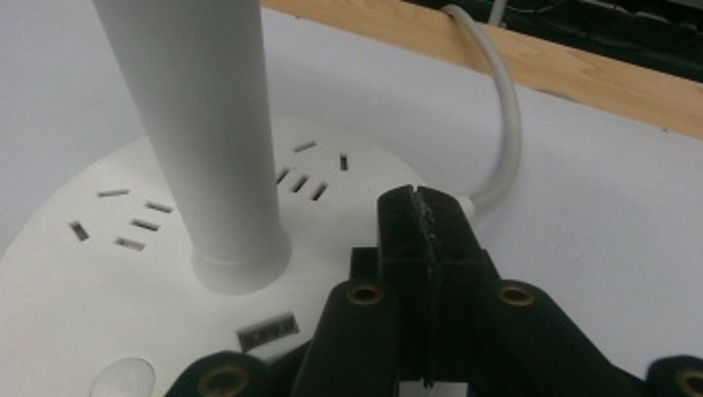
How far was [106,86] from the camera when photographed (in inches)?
8.16

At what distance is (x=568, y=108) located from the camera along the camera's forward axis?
0.215 m

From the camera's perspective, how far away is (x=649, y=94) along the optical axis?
0.870ft

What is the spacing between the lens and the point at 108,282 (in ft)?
0.346

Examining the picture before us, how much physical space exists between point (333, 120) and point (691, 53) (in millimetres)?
2027

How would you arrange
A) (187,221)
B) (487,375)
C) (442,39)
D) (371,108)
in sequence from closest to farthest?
1. (487,375)
2. (187,221)
3. (371,108)
4. (442,39)

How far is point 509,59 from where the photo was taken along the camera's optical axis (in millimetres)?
284

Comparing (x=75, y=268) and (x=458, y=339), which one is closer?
(x=458, y=339)

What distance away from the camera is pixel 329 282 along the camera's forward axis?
107 mm

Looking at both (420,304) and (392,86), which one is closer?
(420,304)

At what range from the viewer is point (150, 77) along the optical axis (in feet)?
0.215

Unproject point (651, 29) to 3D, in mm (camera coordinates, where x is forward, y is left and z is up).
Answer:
(1754, -1234, 697)

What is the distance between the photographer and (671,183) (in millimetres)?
182

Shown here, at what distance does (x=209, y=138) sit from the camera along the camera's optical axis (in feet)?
0.244

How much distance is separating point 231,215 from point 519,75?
0.237m

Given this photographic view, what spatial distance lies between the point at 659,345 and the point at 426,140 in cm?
11.3

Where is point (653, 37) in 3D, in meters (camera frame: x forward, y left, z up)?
(1.714, -1.214, 0.648)

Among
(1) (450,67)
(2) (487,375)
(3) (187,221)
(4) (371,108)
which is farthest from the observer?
(1) (450,67)

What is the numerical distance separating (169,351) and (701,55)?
2.157 meters

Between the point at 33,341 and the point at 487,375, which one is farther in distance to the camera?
the point at 33,341

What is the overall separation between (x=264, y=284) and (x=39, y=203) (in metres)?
0.106

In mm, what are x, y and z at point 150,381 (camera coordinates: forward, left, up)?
(91, 41, -38)

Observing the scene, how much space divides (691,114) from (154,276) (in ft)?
0.981
